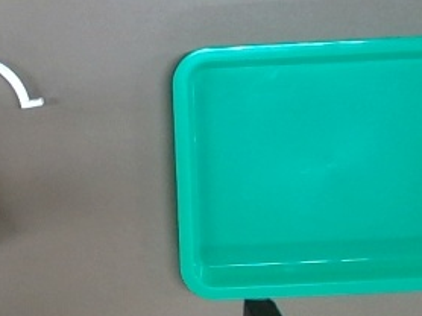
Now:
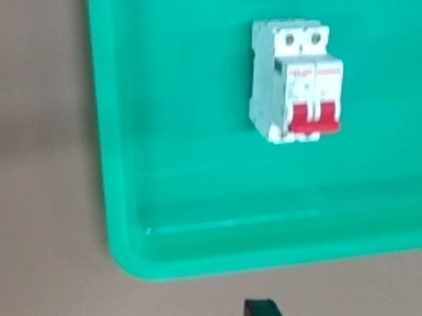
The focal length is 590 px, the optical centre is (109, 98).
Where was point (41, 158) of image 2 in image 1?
[136, 207]
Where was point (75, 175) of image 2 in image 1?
[158, 221]
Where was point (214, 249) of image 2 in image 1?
[256, 282]
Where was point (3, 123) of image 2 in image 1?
[113, 181]
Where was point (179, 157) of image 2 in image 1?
[232, 212]
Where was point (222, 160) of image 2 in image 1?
[262, 216]
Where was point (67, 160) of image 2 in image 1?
[154, 209]
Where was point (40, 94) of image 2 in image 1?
[138, 163]
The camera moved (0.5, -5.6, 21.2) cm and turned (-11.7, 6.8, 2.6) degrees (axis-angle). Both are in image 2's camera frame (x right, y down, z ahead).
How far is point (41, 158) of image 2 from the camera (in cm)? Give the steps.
Same point in image 1: (136, 207)
Lens distortion: small
With the camera's turn undone = (136, 207) rotated by (11.7, -6.8, -2.6) degrees = (68, 86)
Shift in y = 86 - 158 = -72 px
Pixels from centre = 86 - 98 = -12 px
Depth = (focal length · move down - pixels from centre · move ahead) / shift = (590 · (-5.6) - (-12) · 21.2) / (-72) = (-3304 - (-254.4)) / (-72) = -3049.6 / (-72) = 42.4 cm
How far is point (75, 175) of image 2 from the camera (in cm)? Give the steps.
Same point in image 1: (158, 221)
Lens distortion: small
With the camera's turn undone = (158, 221) rotated by (11.7, -6.8, -2.6) degrees = (90, 98)
Shift in y = 98 - 175 = -77 px
Pixels from centre = 98 - 98 = 0 px
Depth = (focal length · move down - pixels from centre · move ahead) / shift = (590 · (-5.6) - 0 · 21.2) / (-77) = (-3304 - 0) / (-77) = -3304 / (-77) = 42.9 cm
